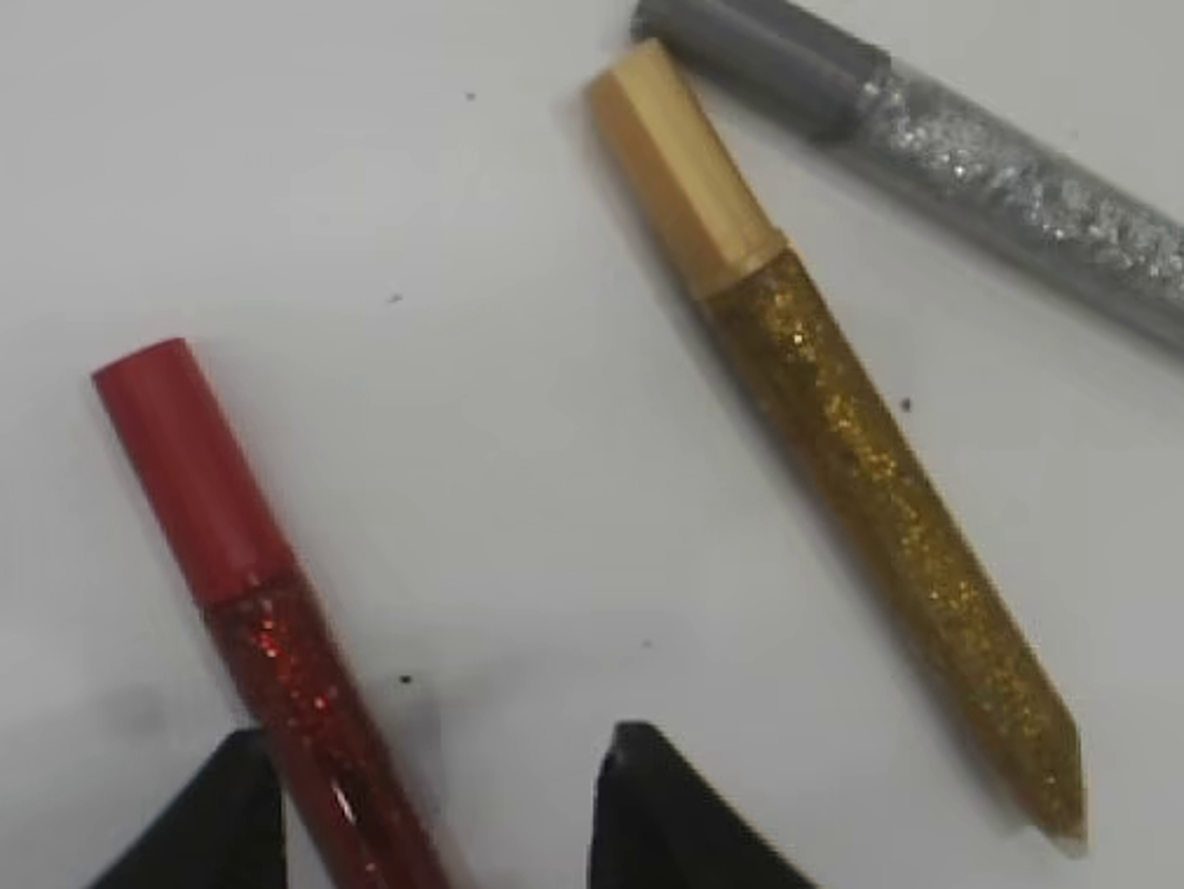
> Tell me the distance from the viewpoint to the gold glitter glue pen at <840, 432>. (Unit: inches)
6.1 inches
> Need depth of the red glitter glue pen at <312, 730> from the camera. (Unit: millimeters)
143 millimeters
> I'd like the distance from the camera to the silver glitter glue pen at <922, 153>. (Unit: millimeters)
155 millimeters
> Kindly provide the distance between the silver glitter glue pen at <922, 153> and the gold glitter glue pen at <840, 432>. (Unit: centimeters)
3.9 centimeters
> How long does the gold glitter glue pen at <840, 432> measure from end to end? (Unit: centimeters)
13.0 centimeters
